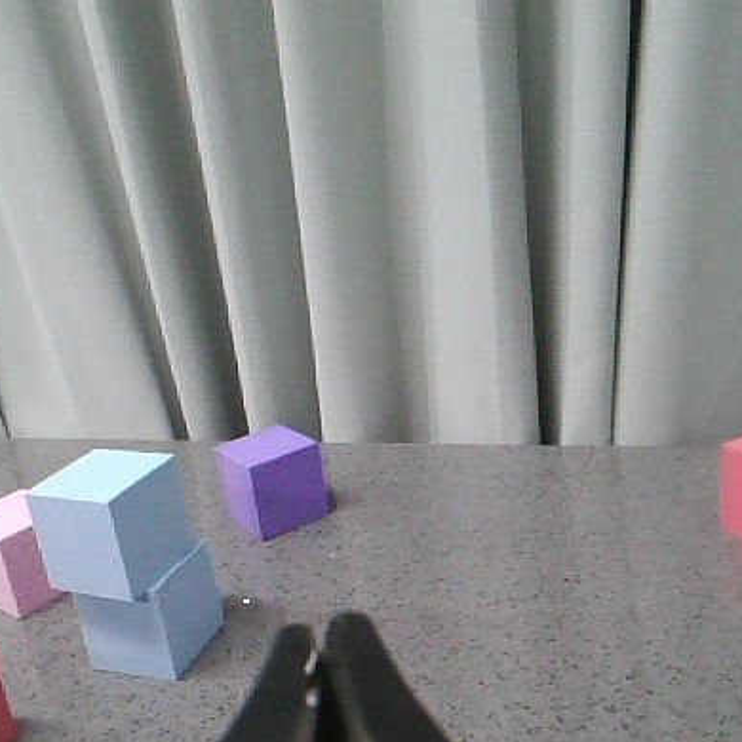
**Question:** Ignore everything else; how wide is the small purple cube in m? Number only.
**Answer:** 0.076

